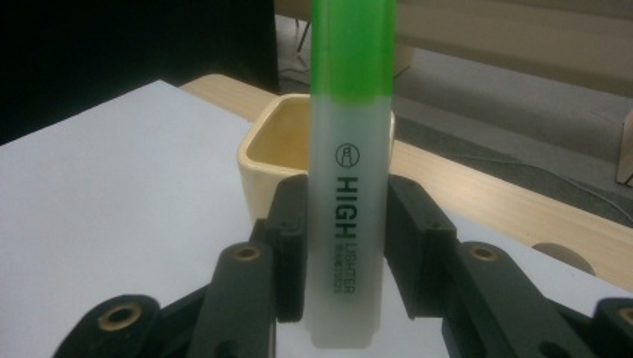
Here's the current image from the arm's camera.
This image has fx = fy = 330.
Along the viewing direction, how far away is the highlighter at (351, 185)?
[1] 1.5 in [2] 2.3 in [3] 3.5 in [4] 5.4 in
3
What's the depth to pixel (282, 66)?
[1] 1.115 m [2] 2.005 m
2
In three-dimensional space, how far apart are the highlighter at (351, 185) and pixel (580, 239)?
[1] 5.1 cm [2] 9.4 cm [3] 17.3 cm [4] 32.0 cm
4
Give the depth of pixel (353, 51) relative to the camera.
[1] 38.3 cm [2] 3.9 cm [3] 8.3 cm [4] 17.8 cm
3
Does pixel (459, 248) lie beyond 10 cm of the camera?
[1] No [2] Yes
1
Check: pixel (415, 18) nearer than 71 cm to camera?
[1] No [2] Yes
1
